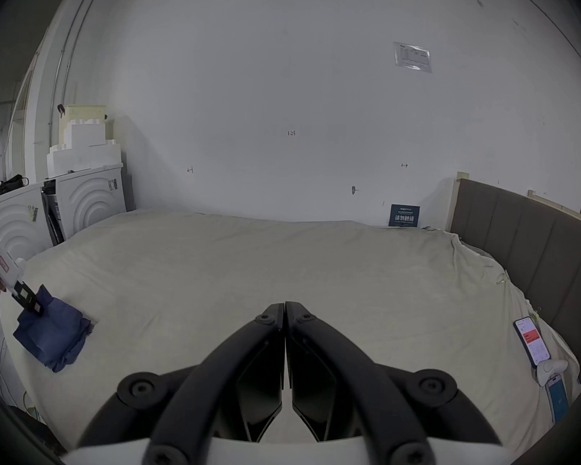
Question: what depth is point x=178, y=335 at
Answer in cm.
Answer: 35.8cm

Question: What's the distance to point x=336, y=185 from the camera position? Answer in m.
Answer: 1.041m

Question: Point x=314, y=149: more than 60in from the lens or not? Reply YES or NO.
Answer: NO

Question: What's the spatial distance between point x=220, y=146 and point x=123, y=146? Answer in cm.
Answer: 96.6cm

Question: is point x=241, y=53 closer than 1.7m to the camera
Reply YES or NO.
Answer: YES

